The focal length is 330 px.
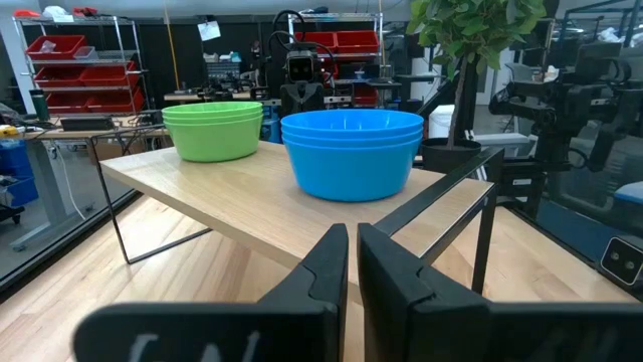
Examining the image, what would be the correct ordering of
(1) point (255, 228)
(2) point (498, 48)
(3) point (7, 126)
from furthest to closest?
(3) point (7, 126)
(2) point (498, 48)
(1) point (255, 228)

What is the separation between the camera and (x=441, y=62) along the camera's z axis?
615 millimetres

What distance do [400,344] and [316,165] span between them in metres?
0.180

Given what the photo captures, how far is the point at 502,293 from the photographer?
364 mm

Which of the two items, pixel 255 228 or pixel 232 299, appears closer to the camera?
pixel 255 228

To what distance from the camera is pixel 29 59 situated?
3.897m

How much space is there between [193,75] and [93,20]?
1.290 metres

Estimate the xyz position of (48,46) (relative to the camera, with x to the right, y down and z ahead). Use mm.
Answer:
(-3357, -1674, 3923)

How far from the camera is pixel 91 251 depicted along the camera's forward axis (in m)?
0.495

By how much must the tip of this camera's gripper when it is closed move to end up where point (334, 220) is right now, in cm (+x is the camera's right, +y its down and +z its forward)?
(-0.3, 0.6, 11.5)

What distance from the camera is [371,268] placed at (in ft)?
0.281

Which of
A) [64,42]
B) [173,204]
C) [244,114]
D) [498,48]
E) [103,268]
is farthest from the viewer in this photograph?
[64,42]

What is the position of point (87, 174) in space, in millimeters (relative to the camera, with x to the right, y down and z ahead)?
(-2549, -106, 3474)

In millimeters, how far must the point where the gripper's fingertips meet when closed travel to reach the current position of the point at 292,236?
102

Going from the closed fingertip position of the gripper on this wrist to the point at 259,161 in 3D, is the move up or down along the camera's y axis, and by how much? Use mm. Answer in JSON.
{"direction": "up", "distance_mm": 45}

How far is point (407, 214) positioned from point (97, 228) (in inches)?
22.93

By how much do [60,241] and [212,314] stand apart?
0.617 meters

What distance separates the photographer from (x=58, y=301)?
15.23 inches

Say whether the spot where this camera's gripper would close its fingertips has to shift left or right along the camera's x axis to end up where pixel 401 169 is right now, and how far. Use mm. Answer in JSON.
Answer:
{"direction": "right", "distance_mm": 50}

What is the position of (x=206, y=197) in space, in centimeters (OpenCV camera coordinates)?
(-9.8, 1.1, 27.1)

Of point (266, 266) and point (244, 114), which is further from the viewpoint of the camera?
point (266, 266)

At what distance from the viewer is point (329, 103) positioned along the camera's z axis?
0.585 metres

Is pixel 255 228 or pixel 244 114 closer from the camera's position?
pixel 255 228

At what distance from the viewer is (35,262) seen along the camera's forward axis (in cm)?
44.8

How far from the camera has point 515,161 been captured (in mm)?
810

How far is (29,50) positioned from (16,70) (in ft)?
1.131

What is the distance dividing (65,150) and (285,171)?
172.74 inches
